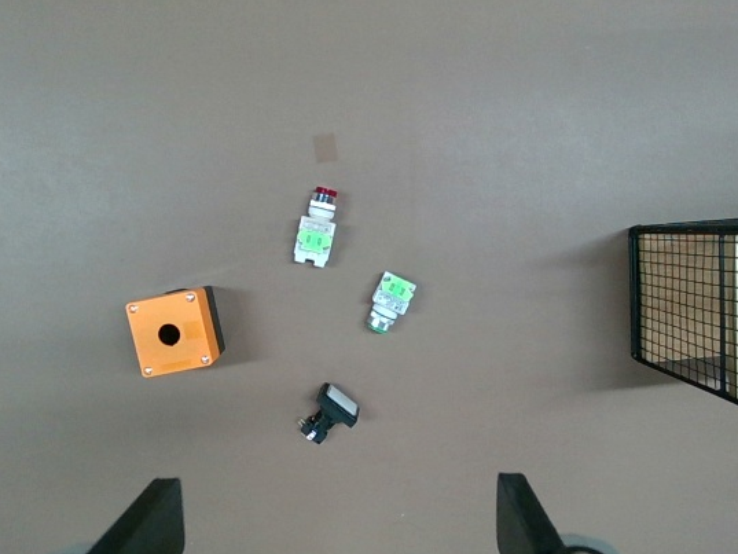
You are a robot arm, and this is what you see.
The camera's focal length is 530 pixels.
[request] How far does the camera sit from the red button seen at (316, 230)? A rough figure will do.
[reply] Its depth is about 0.56m.
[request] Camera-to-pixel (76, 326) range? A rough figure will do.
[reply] It's 0.59m away.
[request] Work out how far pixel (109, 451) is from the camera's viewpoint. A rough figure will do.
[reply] Somewhere near 0.60m.
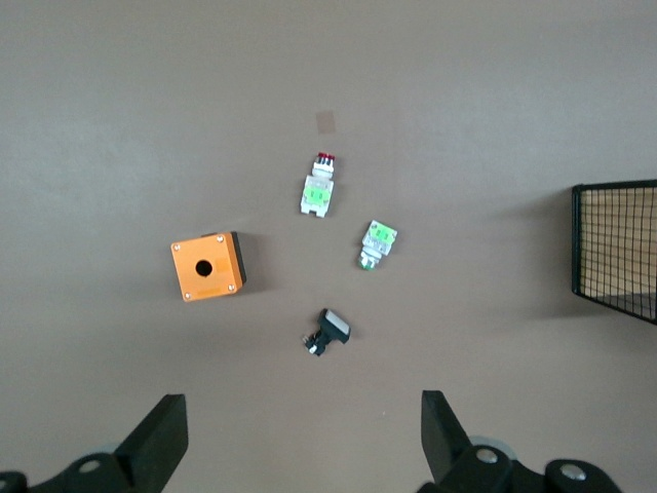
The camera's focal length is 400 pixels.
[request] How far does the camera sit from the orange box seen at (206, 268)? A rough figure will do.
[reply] Its depth is about 0.52m.
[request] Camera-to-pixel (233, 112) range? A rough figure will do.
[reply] It's 0.54m away.
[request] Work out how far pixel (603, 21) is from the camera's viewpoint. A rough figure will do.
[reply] Somewhere near 0.53m.
